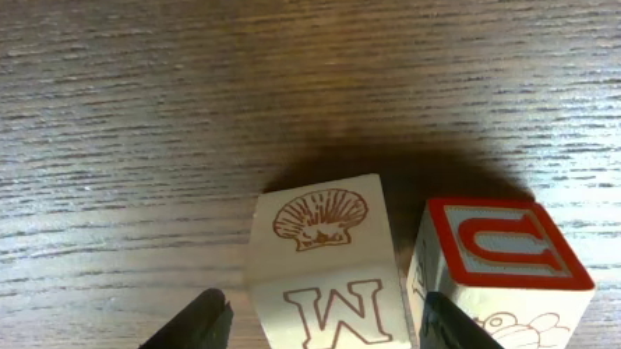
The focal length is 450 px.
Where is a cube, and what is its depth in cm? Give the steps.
Pixel: (320, 272)
Opposite edges: (249, 287), (393, 261)
Apparent size = √((393 − 249)² + (287 − 261)²) = 146 px
Actual size ≈ 3.0 cm
Depth = focal length × actual size ÷ apparent size = 450 × 3.0 ÷ 146 = 9.2 cm
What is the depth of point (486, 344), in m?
0.07
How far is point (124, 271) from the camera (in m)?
0.13
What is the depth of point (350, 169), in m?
0.11
